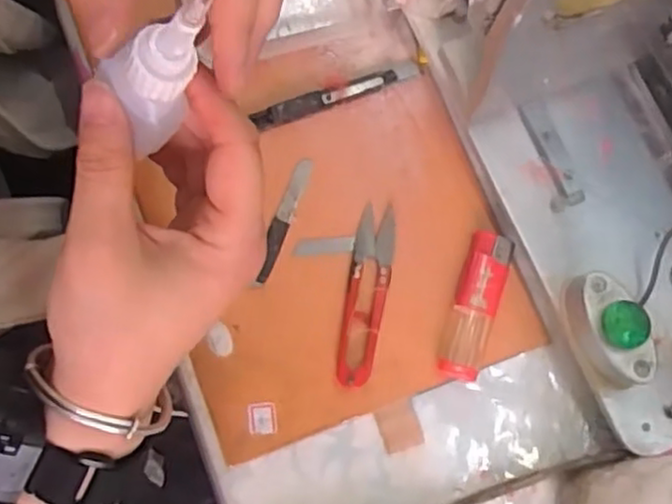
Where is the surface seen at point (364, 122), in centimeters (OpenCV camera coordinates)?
(1.7, -7.7, 41.6)

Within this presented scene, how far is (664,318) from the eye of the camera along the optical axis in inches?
14.90

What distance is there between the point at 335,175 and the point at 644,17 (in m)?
0.178

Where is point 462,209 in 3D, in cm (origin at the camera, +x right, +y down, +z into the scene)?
(7.1, -2.4, 39.8)

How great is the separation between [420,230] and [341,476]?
14.0 centimetres

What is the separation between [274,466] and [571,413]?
165 mm

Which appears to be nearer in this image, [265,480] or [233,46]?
[233,46]

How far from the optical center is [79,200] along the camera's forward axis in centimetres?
24.4

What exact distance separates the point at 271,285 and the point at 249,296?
0.044 ft

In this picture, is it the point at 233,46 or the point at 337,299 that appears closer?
the point at 233,46

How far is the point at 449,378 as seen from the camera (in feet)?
1.237

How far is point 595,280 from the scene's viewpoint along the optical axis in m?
0.353

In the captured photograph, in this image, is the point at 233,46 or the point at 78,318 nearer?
the point at 233,46

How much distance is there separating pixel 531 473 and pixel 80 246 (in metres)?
0.259

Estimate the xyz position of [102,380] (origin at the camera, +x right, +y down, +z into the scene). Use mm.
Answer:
(-88, 49, 263)

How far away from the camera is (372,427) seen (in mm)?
374

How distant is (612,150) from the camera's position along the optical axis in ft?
1.320

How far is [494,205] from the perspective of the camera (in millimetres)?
396

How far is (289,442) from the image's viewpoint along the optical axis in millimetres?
370

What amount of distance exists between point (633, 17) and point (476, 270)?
14.7cm

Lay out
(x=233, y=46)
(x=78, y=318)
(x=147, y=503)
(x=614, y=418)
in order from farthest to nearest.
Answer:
(x=147, y=503) > (x=614, y=418) > (x=78, y=318) > (x=233, y=46)

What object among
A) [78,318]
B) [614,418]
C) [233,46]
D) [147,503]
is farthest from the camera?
[147,503]

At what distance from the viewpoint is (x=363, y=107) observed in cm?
41.7
